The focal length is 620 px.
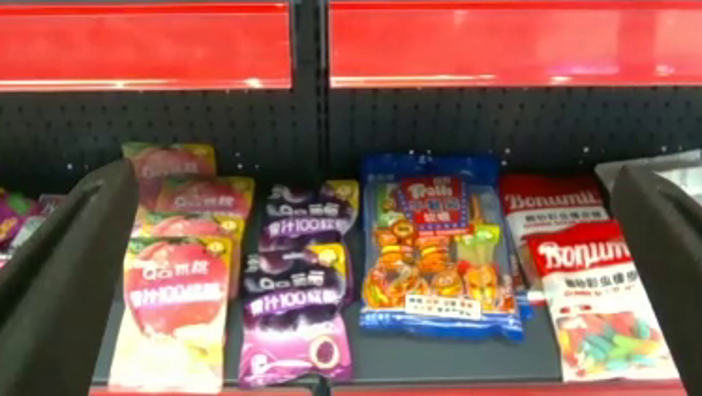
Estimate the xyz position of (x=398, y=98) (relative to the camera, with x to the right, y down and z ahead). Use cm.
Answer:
(5.2, -11.1, 70.2)

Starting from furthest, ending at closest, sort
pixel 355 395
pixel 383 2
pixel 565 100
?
pixel 565 100 → pixel 355 395 → pixel 383 2

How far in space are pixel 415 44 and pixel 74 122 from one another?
555 millimetres

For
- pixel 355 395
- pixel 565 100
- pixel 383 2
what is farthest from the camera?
pixel 565 100

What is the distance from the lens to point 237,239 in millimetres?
675

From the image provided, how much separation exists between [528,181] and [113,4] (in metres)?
0.589

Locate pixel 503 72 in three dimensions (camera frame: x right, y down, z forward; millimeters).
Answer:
(72, -59, 297)

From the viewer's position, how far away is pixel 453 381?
0.593 metres

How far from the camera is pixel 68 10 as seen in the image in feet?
0.939

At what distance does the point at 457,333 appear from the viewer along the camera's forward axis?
0.614m

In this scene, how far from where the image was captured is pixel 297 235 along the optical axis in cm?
69.1

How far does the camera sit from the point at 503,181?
771 mm

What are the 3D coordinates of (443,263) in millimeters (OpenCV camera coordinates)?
(95, 70, 647)

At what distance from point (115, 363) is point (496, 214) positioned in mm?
430

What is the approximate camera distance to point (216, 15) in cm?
28.7

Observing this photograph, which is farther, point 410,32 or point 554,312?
point 554,312

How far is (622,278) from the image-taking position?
634mm

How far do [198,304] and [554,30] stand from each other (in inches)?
17.56

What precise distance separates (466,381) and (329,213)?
0.783ft

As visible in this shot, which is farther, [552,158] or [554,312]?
[552,158]

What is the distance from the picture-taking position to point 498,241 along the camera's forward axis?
0.672m

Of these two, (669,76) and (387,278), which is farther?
(387,278)

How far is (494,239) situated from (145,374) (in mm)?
384
